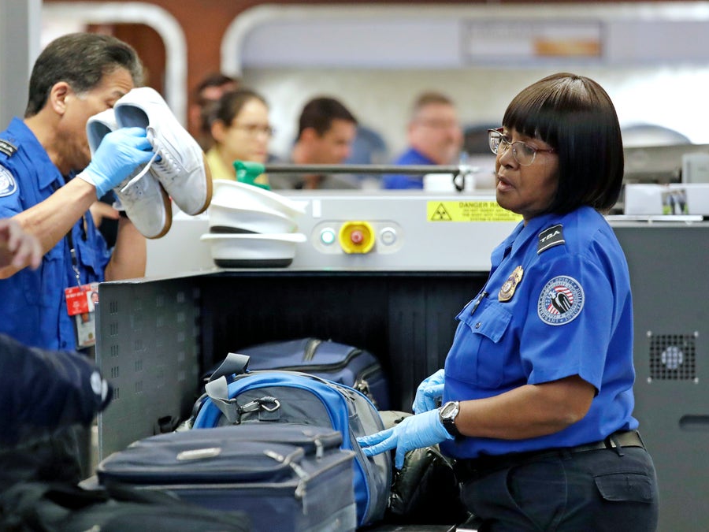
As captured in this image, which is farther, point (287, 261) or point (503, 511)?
point (287, 261)

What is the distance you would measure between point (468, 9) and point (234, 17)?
69.0 inches

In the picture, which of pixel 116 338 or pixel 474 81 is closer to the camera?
pixel 116 338

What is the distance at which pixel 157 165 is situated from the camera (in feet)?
15.1

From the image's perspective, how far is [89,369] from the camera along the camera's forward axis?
9.66 ft

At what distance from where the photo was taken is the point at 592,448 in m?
3.62

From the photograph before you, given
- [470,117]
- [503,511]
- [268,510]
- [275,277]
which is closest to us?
[268,510]

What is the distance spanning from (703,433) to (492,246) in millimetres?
711

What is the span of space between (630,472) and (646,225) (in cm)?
167

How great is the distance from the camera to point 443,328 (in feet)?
17.7

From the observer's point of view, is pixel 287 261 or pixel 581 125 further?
pixel 287 261

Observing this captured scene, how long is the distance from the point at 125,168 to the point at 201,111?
195 inches

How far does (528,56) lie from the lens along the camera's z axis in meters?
16.0

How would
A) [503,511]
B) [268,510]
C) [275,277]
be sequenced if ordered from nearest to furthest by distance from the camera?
[268,510] → [503,511] → [275,277]

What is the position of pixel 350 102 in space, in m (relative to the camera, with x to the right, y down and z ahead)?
(-0.03, -1.23, 16.13)

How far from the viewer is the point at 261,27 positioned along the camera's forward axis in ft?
52.7

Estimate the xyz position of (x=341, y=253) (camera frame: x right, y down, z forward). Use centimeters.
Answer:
(-3, -3, 533)

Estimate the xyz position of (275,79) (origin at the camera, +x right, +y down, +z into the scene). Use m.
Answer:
(-0.60, -1.40, 16.10)

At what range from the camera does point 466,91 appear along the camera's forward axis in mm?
16044

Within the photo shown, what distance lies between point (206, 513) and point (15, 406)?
11.3 inches

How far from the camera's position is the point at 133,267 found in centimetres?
538

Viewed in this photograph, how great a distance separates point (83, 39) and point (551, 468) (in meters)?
1.87

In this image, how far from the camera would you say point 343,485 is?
11.3ft
